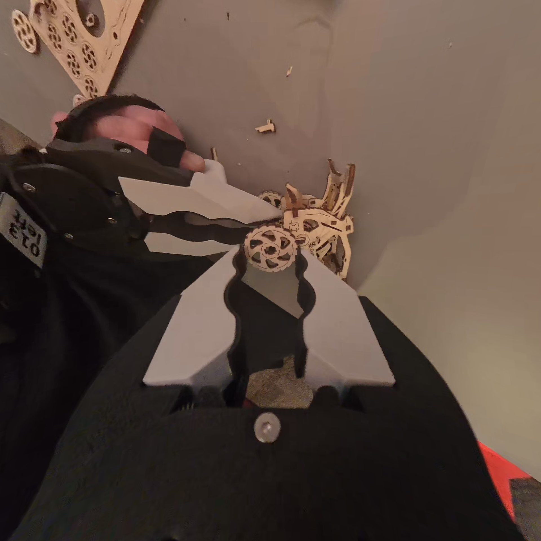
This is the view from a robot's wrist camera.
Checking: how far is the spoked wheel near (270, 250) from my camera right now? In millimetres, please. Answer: 140mm.
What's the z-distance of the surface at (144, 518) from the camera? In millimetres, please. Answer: 38mm.
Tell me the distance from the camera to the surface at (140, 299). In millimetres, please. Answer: 281mm.
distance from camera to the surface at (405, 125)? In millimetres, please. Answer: 152mm.
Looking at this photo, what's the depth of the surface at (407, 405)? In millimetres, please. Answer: 57mm.
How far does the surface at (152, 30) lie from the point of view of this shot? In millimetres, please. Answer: 189mm.
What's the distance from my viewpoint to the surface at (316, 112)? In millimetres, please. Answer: 169mm.
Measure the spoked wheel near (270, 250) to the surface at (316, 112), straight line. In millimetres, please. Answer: 115mm.
